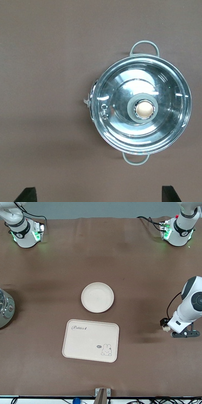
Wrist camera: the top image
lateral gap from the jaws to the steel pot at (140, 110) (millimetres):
73 right
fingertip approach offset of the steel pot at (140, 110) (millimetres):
299
